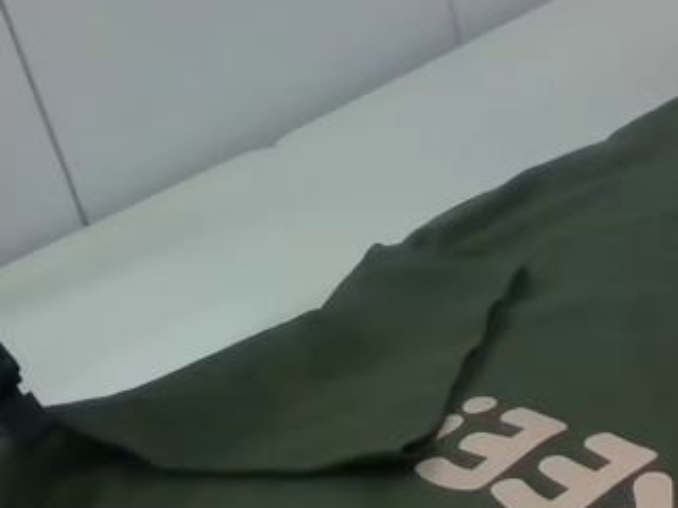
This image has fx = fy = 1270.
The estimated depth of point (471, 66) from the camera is 1056 mm.
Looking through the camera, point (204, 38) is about 1019 mm away.
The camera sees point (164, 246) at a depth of 850 mm.
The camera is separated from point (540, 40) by 1061 mm.
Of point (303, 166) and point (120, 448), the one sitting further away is point (303, 166).
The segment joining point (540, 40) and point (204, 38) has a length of 271 mm.
